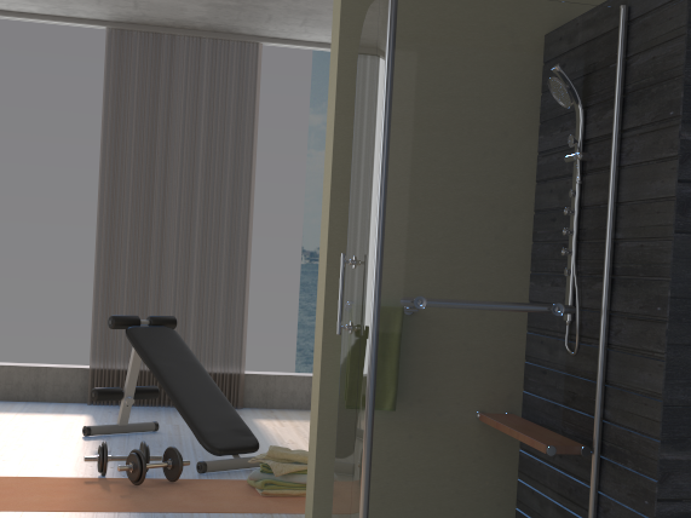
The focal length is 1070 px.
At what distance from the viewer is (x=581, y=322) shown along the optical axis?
370 cm

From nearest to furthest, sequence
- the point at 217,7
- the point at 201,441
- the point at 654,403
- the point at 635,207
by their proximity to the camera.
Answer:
the point at 654,403
the point at 635,207
the point at 201,441
the point at 217,7

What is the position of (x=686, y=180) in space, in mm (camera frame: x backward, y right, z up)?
(-3318, 1062, 243)

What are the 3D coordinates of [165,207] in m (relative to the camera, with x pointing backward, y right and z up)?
(-7.94, -1.32, 0.37)

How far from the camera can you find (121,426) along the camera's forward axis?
6616 millimetres

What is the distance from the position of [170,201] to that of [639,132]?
16.1 ft

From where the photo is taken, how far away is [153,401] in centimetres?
791

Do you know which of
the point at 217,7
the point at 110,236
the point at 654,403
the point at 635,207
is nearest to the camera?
the point at 654,403

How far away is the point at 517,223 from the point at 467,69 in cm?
54

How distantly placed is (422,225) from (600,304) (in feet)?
2.28

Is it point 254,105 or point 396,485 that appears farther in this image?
point 254,105

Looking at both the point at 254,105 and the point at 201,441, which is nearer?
the point at 201,441

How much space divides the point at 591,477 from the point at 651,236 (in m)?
0.89

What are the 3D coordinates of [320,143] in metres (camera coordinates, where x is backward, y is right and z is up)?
(-39.30, -0.92, 4.20)

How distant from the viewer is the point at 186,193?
313 inches

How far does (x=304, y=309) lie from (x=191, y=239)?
31.5m

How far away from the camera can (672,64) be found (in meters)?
3.39

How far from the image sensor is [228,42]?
8017 mm

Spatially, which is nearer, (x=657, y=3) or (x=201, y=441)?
(x=657, y=3)

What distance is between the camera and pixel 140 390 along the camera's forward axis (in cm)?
664

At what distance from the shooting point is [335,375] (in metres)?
4.41

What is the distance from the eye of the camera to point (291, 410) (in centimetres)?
809

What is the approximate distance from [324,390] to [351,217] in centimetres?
79
